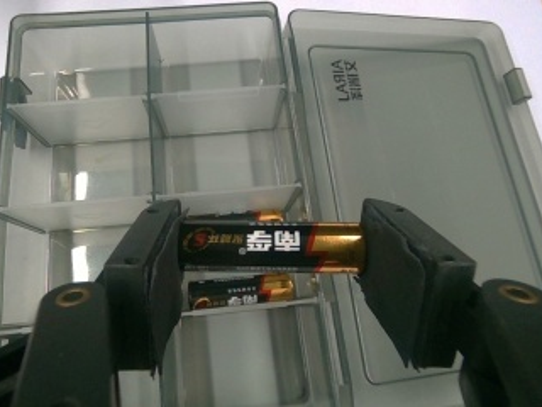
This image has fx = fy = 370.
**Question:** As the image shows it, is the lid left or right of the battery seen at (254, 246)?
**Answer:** right

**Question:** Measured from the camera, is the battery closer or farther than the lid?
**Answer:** closer

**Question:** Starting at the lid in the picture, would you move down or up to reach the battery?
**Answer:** down

